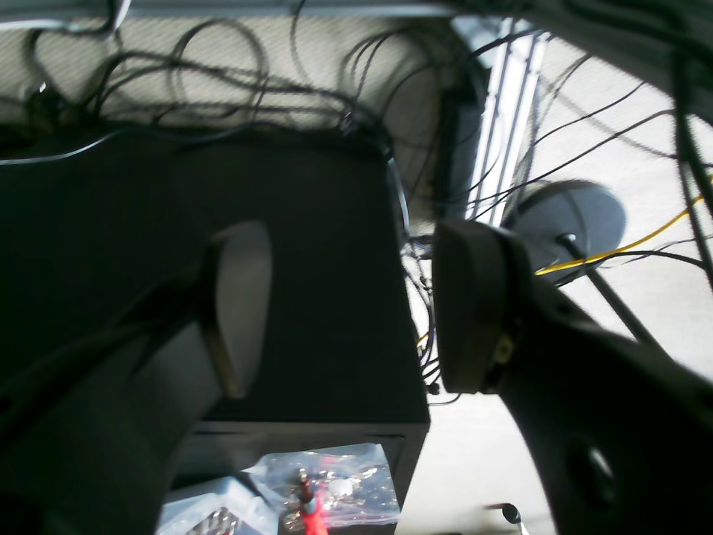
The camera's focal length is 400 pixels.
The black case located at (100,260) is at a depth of 358mm.
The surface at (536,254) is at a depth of 758mm.
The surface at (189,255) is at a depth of 371mm.
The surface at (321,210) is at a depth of 439mm.
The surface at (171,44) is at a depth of 550mm.
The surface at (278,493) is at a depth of 303mm.
